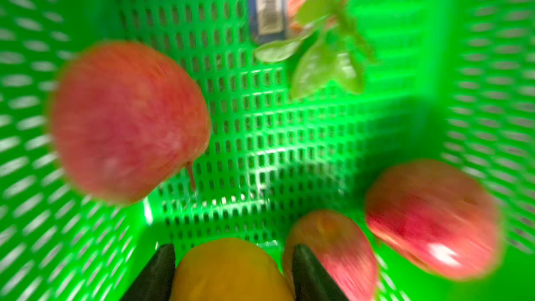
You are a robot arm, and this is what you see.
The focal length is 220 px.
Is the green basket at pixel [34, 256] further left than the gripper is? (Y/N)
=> Y
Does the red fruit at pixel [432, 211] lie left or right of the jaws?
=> My answer: right.
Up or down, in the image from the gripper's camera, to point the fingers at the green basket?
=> Up, as the camera sees it.
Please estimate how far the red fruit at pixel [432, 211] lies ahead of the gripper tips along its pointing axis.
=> Something like 2.2 centimeters.
